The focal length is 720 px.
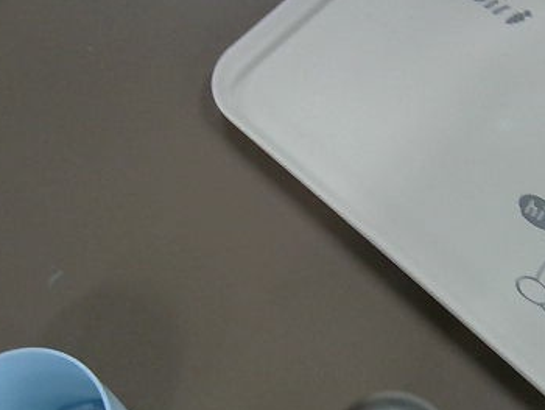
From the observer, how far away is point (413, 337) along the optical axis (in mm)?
372

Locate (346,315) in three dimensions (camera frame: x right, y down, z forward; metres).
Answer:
(0.040, 0.059, 0.382)

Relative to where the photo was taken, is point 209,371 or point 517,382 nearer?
point 517,382

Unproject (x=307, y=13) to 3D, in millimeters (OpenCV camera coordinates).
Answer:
(23, -123, 464)

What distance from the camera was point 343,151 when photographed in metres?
0.421

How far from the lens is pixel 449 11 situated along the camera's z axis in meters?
0.452

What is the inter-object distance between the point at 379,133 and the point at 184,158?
0.117 m

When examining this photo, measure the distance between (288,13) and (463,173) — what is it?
154mm

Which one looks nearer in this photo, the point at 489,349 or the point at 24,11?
the point at 489,349

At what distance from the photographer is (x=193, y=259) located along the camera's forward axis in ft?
1.335

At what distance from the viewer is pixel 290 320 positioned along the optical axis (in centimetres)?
38.5

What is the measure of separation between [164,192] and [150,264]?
4.5 centimetres

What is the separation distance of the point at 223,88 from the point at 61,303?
0.156 m

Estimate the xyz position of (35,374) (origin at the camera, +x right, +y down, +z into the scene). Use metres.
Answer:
(-0.103, 0.074, 0.323)

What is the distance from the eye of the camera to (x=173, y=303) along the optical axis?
39.8 cm

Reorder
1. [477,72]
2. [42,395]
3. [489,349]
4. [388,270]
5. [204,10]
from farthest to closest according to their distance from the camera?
[204,10] → [477,72] → [388,270] → [489,349] → [42,395]

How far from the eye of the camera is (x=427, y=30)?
1.471 feet

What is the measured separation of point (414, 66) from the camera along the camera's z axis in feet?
1.440

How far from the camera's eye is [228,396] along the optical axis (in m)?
0.372

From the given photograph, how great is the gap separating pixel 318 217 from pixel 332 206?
0.013 m

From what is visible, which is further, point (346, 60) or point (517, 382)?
point (346, 60)

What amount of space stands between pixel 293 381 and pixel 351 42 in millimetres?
213

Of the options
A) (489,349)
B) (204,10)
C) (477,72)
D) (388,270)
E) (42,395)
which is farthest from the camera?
(204,10)
